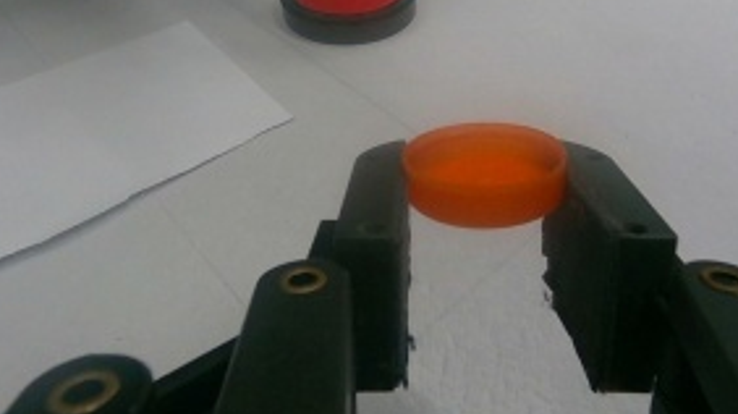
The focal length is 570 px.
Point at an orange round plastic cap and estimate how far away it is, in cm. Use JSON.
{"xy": [485, 169], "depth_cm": 11.4}
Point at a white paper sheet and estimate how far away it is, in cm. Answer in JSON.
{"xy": [22, 161], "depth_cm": 21.5}
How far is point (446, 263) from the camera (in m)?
0.184
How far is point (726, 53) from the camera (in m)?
0.272
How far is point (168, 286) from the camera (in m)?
0.176
